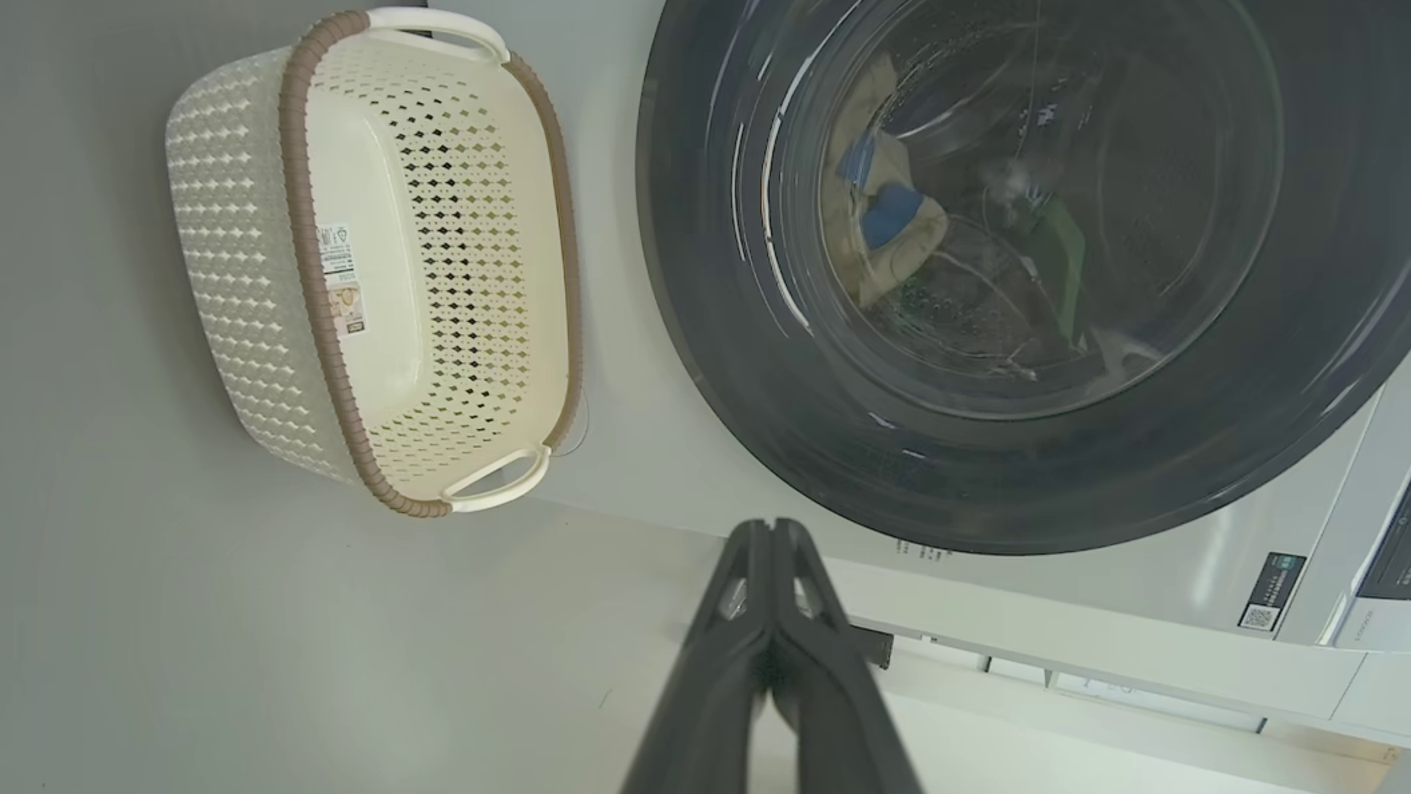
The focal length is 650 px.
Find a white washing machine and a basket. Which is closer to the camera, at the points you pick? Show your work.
White washing machine: at (1104, 273), depth ≈ 42.1 cm
Basket: at (368, 159), depth ≈ 46.9 cm
Comparison: 42.1 < 46.9
Answer: white washing machine
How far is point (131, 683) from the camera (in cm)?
36.9
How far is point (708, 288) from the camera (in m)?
0.447
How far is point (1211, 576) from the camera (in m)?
0.452
